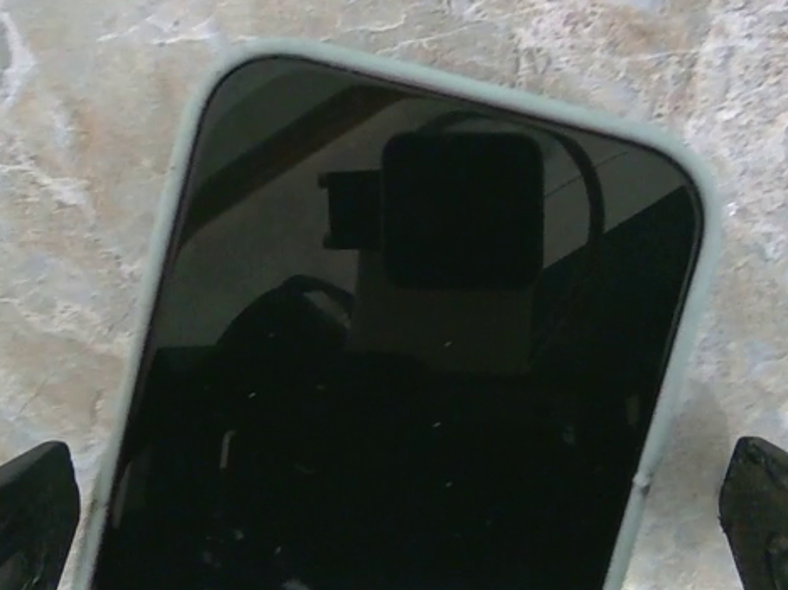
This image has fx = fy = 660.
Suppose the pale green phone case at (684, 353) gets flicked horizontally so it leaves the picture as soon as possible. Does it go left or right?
Right

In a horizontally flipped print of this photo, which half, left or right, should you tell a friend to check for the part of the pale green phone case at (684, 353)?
Left

